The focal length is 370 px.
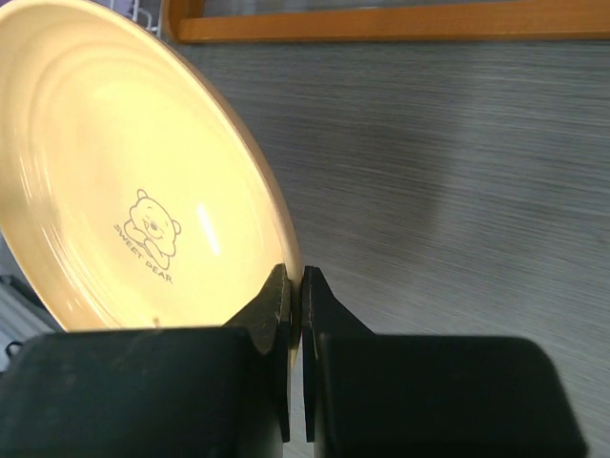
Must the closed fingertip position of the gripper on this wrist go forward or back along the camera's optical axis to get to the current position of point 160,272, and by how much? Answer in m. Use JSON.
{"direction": "forward", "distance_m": 0.049}

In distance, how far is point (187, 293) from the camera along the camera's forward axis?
193mm

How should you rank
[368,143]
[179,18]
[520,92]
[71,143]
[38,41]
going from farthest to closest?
[179,18] → [368,143] → [520,92] → [71,143] → [38,41]

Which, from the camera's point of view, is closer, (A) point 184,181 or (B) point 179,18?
(A) point 184,181

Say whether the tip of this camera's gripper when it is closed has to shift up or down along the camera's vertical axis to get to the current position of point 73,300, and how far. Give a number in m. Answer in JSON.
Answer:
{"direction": "down", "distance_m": 0.025}

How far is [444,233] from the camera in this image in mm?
260

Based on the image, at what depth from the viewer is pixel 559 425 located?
2.9 cm

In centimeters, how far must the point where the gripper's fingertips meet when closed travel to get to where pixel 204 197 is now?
5.3

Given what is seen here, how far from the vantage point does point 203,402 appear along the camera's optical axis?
0.101 ft

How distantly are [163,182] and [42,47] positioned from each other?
71mm

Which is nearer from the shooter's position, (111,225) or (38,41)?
(38,41)

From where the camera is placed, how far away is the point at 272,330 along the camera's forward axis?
82 mm

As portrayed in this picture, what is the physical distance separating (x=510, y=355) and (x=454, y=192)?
24.1cm

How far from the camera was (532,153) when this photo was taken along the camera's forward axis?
9.13 inches

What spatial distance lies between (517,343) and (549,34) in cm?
24.5

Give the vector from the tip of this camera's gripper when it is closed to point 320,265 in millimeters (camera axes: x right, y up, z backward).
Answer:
(15, -13, -161)

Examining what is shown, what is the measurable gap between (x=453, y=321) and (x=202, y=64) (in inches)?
13.05

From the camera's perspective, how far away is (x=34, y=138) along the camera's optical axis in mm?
192

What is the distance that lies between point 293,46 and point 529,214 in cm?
23.0

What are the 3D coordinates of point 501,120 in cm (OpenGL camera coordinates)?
(12.7, 7.0, -24.0)

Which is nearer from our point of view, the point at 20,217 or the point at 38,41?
the point at 38,41

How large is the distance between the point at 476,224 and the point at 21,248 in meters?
0.28

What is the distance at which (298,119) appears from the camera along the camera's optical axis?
0.32 metres

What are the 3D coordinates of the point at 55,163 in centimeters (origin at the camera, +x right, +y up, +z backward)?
(-13.4, 3.5, -19.8)

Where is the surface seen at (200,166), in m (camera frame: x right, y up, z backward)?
(-0.044, 0.026, -0.154)

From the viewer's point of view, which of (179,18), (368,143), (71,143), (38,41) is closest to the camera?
(38,41)

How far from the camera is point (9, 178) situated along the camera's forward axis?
0.665 ft
